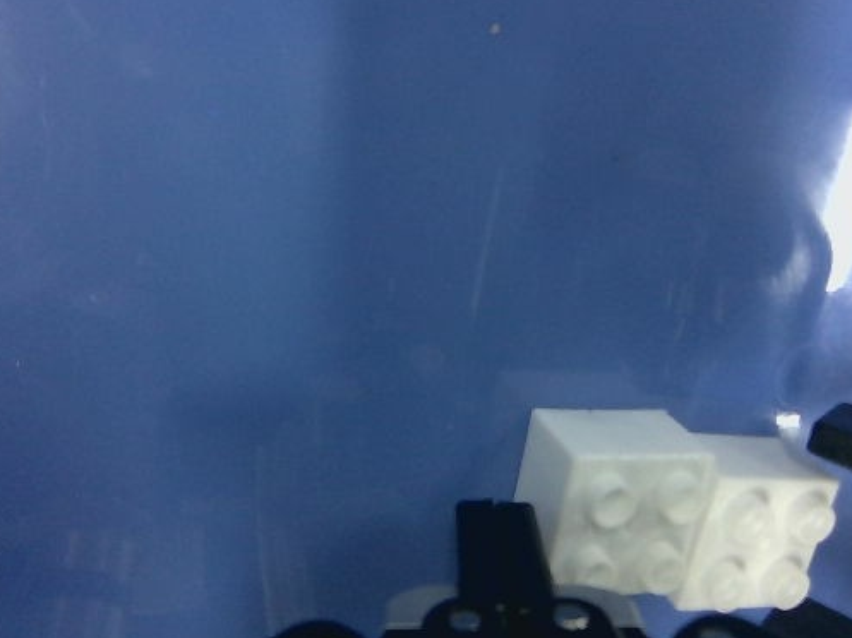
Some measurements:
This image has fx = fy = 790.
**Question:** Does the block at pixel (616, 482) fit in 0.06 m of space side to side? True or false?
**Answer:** True.

